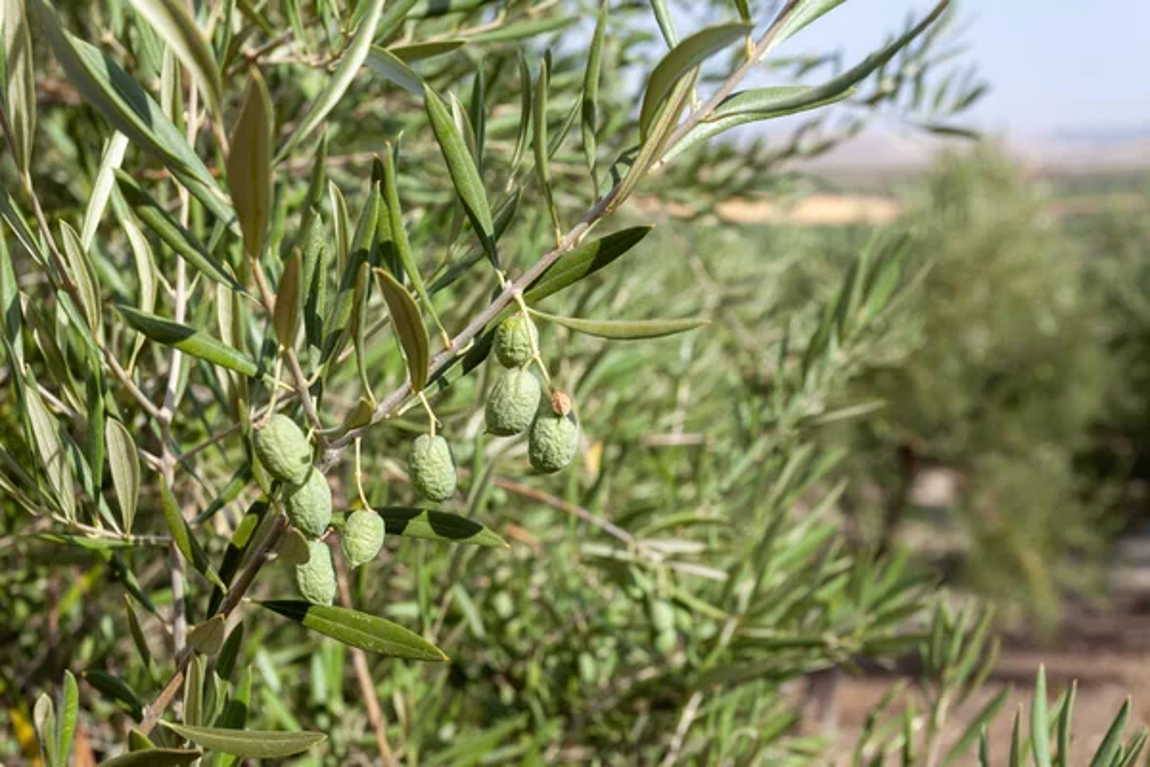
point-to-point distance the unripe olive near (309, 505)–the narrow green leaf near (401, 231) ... 0.094 metres
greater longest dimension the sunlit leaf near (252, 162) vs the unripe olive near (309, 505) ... the sunlit leaf
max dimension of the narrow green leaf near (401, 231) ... 0.061 metres
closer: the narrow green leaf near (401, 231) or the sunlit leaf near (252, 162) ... the sunlit leaf
